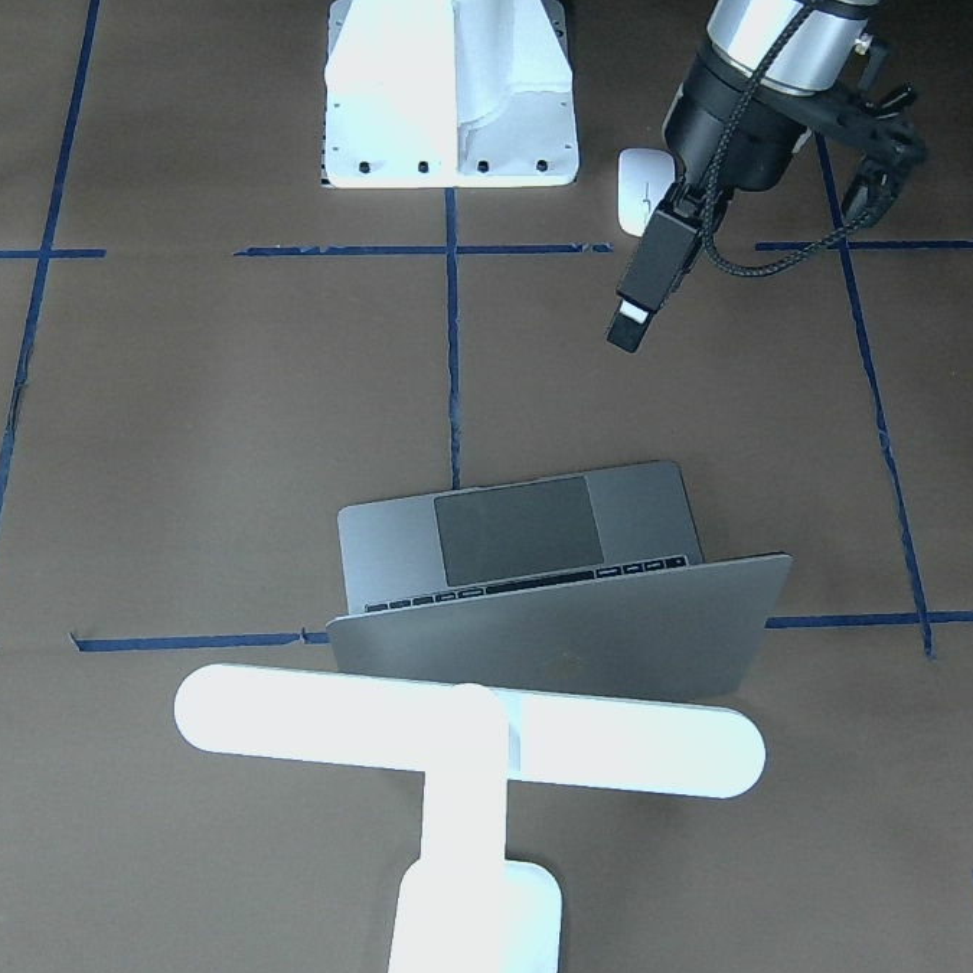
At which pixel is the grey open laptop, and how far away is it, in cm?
(606, 590), 64.1 cm
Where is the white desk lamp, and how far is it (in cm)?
(476, 942), 41.7 cm
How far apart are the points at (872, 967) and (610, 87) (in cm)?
89.6
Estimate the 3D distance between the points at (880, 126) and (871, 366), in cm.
45.1
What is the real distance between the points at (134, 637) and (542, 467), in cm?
37.6
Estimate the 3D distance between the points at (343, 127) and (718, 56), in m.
0.617
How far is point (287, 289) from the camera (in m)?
0.970
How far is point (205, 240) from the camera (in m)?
0.989
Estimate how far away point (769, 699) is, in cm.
82.2
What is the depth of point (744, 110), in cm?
51.8
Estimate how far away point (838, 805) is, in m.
0.788
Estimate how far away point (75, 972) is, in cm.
72.1
